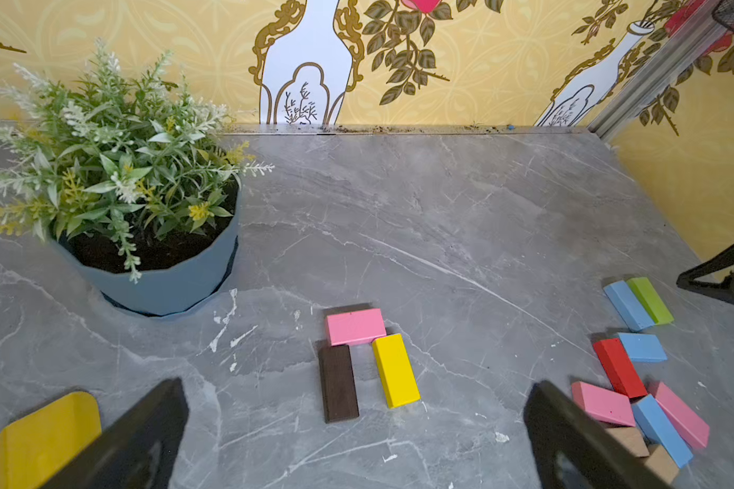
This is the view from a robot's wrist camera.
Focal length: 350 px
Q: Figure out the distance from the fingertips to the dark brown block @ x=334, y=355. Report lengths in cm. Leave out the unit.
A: 26.6
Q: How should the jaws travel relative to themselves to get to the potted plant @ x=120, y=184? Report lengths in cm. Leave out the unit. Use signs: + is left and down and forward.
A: (12.2, -0.9, 10.9)
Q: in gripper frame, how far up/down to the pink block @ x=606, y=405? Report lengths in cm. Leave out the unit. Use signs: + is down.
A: 27.2
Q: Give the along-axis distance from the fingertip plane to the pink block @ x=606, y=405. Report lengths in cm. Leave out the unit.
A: 18.3
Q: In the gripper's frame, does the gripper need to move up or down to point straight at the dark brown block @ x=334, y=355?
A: down
